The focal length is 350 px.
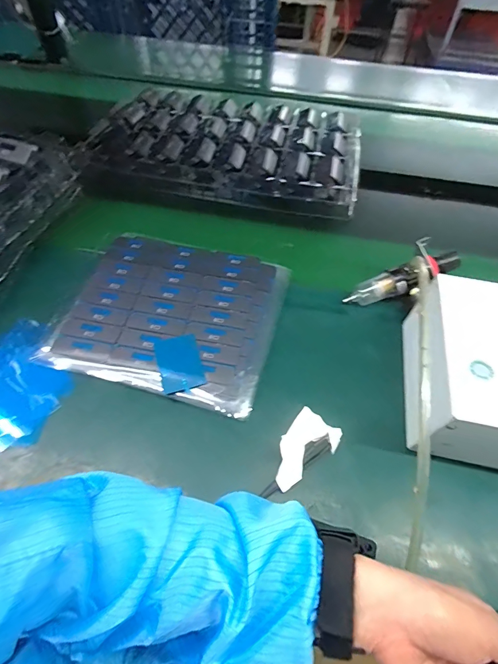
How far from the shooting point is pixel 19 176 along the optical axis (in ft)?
1.55

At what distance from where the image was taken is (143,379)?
406 millimetres

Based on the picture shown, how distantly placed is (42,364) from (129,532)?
10.51 inches

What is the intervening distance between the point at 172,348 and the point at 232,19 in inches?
50.30

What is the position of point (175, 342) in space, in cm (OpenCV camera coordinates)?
(-9.0, 1.3, 43.0)

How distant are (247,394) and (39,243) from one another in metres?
0.39

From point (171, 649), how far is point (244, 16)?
1.58 m

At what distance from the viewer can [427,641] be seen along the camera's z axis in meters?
0.21

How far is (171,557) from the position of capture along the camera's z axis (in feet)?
0.74

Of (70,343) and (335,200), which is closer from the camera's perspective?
(70,343)

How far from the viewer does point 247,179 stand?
61.0 centimetres

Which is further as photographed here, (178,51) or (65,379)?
(178,51)

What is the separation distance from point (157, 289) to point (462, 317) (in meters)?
0.36

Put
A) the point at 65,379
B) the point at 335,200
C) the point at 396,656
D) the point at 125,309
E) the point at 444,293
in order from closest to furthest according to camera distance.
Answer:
1. the point at 396,656
2. the point at 444,293
3. the point at 65,379
4. the point at 125,309
5. the point at 335,200

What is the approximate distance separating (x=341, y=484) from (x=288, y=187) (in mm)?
476

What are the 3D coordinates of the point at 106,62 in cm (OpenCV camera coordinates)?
(-45.3, -85.6, 111.9)

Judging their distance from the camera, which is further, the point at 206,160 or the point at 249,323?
the point at 206,160

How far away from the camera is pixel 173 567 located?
0.734 feet

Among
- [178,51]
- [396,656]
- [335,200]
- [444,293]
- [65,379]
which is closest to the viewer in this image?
[396,656]

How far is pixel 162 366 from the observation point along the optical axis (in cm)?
41.1

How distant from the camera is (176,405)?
39.8 cm

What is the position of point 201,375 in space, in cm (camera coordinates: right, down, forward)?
(-5.5, 5.0, 40.7)

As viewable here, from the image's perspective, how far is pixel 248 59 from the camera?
1127 millimetres
